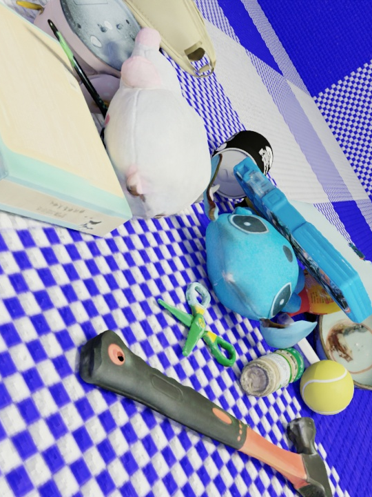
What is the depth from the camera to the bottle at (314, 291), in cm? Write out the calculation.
Edges: (283, 308), (342, 307)
Actual span across the view ≈ 8.1 cm
Span in the image = √((342 - 283)² + (308 - 307)²) = 59 px
Focal length ≈ 630 px
Distance from the camera = focal length × actual span / span in the image = 630 × 8.1 / 59 = 86.5 cm
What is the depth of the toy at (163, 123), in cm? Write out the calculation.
Edges: (137, 35), (202, 198)
Actual span across the view ≈ 16.7 cm
Span in the image = √((202 - 137)² + (198 - 35)²) = 175 px
Distance from the camera = focal length × actual span / span in the image = 630 × 16.7 / 175 = 60.1 cm
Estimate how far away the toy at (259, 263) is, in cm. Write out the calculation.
Edges: (204, 190), (313, 329)
Actual span across the view ≈ 20.3 cm
Span in the image = √((313 - 204)² + (329 - 190)²) = 177 px
Distance from the camera = focal length × actual span / span in the image = 630 × 20.3 / 177 = 72.3 cm
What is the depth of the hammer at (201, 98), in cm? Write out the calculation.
Edges: (162, 50), (210, 152)
Actual span across the view ≈ 15.1 cm
Span in the image = √((210 - 162)² + (152 - 50)²) = 113 px
Distance from the camera = focal length × actual span / span in the image = 630 × 15.1 / 113 = 84.2 cm
